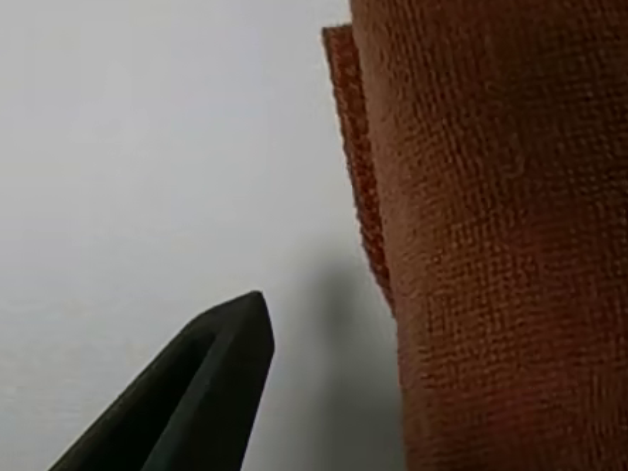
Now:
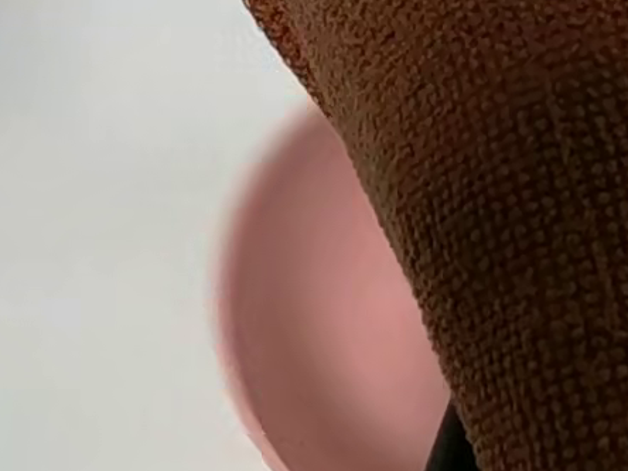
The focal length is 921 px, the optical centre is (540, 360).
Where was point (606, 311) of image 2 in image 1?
moved
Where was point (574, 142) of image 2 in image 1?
moved
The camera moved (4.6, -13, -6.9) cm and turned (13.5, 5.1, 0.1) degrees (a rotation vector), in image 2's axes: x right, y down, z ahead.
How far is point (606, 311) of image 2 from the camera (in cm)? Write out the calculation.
In image 1: it moved, so can't triangulate
Depth by eye ≈ 6.9 cm
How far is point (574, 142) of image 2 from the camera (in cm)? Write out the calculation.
In image 1: it moved, so can't triangulate
Depth by eye ≈ 6.8 cm
